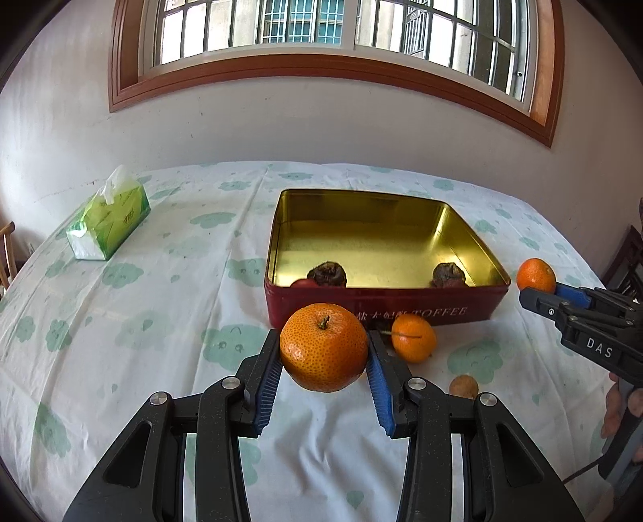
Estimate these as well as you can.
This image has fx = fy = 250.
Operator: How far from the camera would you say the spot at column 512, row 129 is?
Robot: 53.0 centimetres.
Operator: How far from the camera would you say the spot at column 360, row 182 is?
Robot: 46.3 centimetres.
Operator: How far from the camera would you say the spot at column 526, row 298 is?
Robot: 15.3 centimetres.
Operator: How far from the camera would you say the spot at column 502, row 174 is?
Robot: 63.9 centimetres.
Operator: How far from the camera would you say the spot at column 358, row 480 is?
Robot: 11.5 centimetres.
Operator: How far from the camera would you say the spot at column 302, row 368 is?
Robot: 9.4 centimetres.
